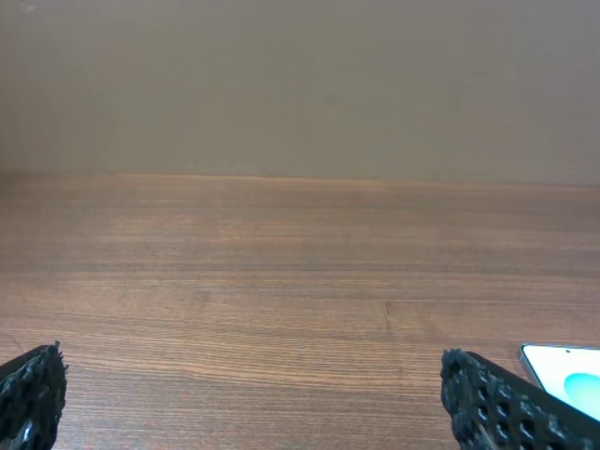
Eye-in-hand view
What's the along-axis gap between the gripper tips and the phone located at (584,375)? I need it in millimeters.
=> 145 millimeters
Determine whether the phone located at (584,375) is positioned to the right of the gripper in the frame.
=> yep
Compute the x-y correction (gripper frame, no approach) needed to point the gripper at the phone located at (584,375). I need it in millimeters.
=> right: 236 millimeters, down: 155 millimeters
